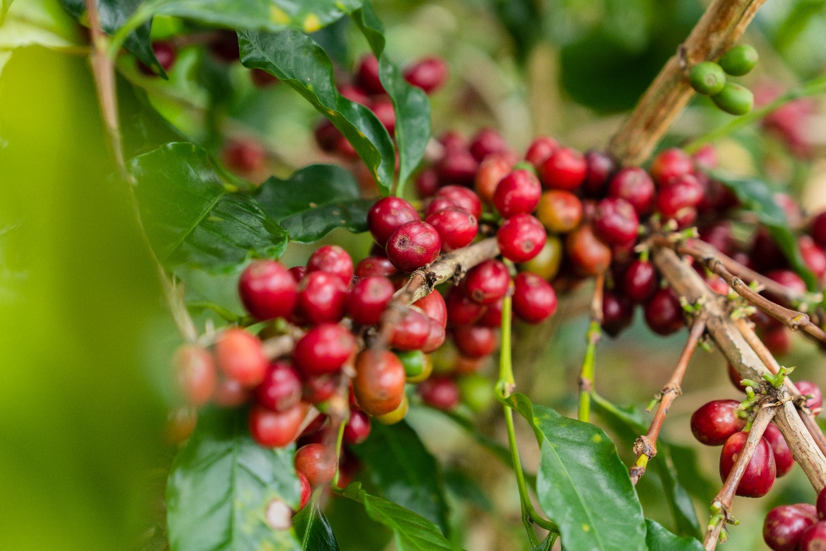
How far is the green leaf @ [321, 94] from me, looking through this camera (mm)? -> Roughly 201 millimeters.
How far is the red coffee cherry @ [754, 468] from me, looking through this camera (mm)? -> Roughly 178 millimeters.
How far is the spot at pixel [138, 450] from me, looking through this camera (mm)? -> Roughly 154 millimeters.
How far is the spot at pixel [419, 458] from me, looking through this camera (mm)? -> Roughly 244 millimeters.
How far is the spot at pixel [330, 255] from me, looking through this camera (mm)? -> Roughly 176 millimeters.
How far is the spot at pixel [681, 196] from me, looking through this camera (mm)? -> Roughly 236 millimeters.
